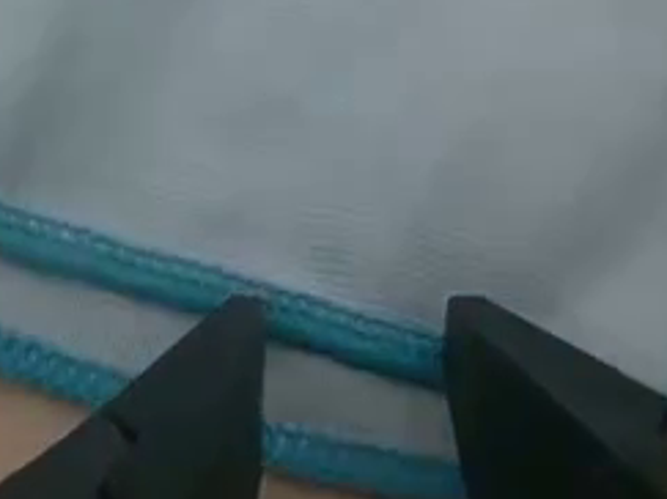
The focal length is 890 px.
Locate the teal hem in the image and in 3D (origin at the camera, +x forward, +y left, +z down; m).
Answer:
(78,259), at (0.111, 0.032, 0.001)

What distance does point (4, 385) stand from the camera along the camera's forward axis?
10.9cm

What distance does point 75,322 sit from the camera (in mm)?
112

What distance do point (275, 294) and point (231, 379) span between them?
0.034 meters

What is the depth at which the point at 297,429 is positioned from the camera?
0.111 meters

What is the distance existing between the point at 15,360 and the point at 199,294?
24mm

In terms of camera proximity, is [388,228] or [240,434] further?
[388,228]

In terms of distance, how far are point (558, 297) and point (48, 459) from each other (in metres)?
0.074

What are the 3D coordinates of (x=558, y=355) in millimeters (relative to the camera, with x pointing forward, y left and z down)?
(90, -22, 10)

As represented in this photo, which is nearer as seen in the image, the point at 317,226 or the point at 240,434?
the point at 240,434

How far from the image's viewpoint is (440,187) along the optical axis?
124mm

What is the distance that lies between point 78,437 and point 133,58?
6.8cm

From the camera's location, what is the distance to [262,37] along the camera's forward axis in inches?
4.97

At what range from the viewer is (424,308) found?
11.7cm

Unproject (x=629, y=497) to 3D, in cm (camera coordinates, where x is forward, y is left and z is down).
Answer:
(6.8, -2.1, 1.8)

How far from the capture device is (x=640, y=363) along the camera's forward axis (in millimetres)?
119

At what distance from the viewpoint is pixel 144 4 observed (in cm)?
12.5
